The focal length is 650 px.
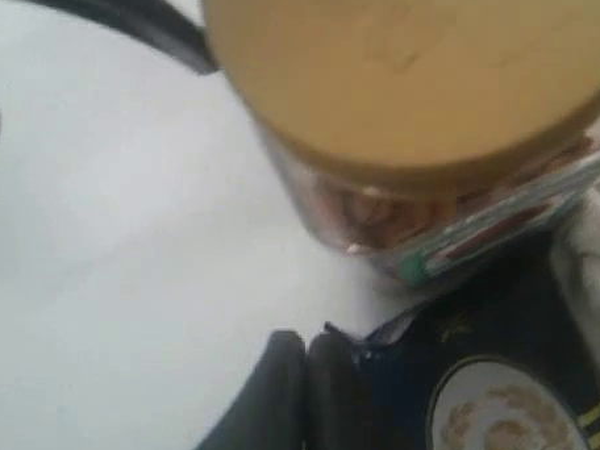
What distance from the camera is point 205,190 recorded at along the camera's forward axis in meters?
0.30

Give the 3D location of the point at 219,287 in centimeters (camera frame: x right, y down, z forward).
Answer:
(-3.6, 2.8, 28.8)

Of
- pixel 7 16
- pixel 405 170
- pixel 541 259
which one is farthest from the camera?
pixel 7 16

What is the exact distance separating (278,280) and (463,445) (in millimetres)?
101

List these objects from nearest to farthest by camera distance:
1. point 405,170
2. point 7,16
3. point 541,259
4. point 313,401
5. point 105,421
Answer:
1. point 313,401
2. point 405,170
3. point 541,259
4. point 105,421
5. point 7,16

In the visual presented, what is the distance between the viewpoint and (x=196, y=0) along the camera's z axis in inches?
12.61

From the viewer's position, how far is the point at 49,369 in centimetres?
29.9

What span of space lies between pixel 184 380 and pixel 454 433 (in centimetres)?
11.8

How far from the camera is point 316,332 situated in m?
0.27

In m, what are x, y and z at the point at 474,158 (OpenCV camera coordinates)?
(0.031, -0.012, 0.114)

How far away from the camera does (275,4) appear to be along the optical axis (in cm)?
12.7

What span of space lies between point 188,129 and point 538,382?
0.19m

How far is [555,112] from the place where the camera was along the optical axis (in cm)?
11.3

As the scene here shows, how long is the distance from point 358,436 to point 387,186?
0.180 feet

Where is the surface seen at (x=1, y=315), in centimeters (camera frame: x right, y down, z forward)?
(-14.0, 4.2, 31.0)

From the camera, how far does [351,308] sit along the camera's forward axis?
0.27m

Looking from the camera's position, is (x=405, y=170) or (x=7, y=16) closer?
(x=405, y=170)

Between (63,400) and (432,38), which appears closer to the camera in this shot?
(432,38)

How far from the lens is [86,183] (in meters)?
0.31

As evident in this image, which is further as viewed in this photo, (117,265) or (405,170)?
(117,265)

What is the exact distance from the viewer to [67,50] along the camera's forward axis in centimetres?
33.1

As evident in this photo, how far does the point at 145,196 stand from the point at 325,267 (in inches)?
3.69

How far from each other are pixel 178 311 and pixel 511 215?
0.520ft
